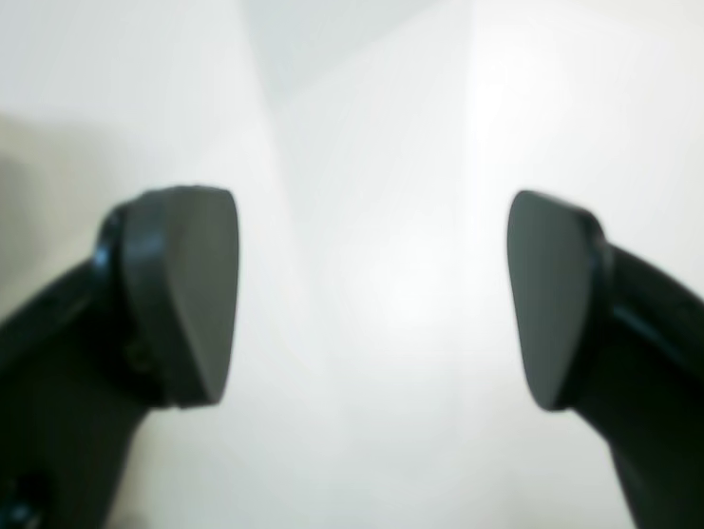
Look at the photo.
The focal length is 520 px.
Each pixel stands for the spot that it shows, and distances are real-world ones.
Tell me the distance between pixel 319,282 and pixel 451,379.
It's about 3.2 inches.

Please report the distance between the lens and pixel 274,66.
That's 10.5 inches.

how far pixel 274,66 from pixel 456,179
Roughly 4.5 inches in a straight line.

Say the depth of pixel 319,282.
Estimated at 9.7 inches.

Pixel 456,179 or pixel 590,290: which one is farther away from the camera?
Pixel 456,179 sits farther back.

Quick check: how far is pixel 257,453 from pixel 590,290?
Around 7.1 inches.

